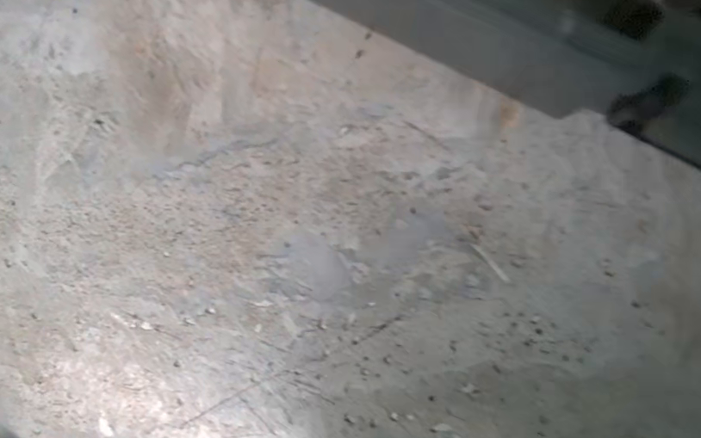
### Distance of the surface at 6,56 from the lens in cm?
It's about 16.1 centimetres away.

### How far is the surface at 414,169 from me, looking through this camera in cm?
15.0 centimetres, roughly.

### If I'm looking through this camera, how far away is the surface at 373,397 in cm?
14.7 centimetres, roughly.

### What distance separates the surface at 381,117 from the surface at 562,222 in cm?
I get 4.8 centimetres.

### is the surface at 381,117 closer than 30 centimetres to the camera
Yes

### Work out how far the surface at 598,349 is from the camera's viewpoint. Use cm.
Roughly 14.4 centimetres.

